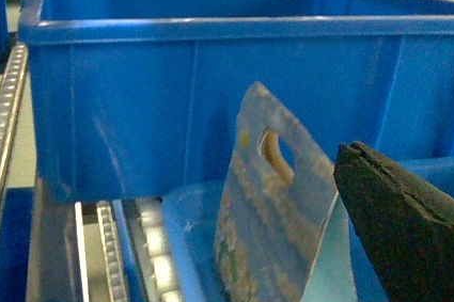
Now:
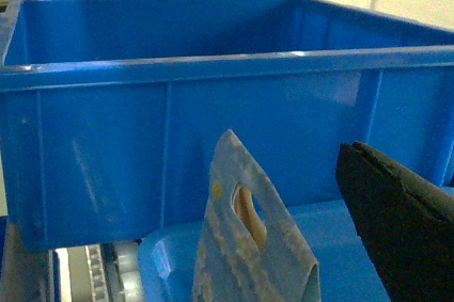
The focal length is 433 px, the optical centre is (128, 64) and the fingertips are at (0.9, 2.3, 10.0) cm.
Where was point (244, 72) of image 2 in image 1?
[269, 33]
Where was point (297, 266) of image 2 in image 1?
[326, 189]
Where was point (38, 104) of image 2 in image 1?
[71, 58]
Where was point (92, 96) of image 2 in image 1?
[122, 52]
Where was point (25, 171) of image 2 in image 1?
[56, 124]
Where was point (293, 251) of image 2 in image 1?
[322, 178]
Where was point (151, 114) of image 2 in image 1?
[177, 72]
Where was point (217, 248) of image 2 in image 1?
[242, 193]
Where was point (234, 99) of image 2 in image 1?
[259, 60]
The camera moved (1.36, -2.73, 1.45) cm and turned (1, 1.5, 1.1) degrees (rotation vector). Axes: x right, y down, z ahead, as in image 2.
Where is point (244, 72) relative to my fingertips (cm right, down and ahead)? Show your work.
Match in image 1: (269, 33)
Lens distortion: small
With the camera's turn undone = (269, 33) rotated by (-1, -1.5, -1.1) degrees = (256, 38)
Parallax in y = 38 - 72 = -34 px
Pixels from centre = 38 - 64 = -26 px
Depth = (focal length · move down - pixels from centre · move ahead) / parallax = (433 · (-2.73) - (-26) · 1.45) / (-34) = (-1182.09 - (-37.7)) / (-34) = -1144.39 / (-34) = 33.7 cm
Right of the camera = (x - centre x) · depth / focal length = (244 - 128) · 33.7 / 433 = 9.0 cm
Down from the camera = (y - centre y) · depth / focal length = (72 - 64) · 33.7 / 433 = 0.6 cm
Offset = (right, down, depth) - fingertips = (9.0, 0.6, 33.7) - (0.9, 2.3, 10.0) = (8.1, -1.7, 23.7) cm
Between the fingers? no
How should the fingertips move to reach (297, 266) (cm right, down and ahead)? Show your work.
Match in image 1: (326, 189)
Lens distortion: small
With the camera's turn undone = (326, 189) rotated by (-1, -1.5, -1.1) degrees = (316, 192)
Parallax in y = 192 - 266 = -74 px
Pixels from centre = 192 - 64 = 128 px
Depth = (focal length · move down - pixels from centre · move ahead) / parallax = (433 · (-2.73) - 128 · 1.45) / (-74) = (-1182.09 - 185.6) / (-74) = -1367.69 / (-74) = 18.5 cm
Right of the camera ≈ 7.3 cm
Down from the camera ≈ 8.8 cm
Offset = (right, down, depth) - fingertips = (7.3, 8.8, 18.5) - (0.9, 2.3, 10.0) = (6.4, 6.5, 8.5) cm
Between the fingers? no
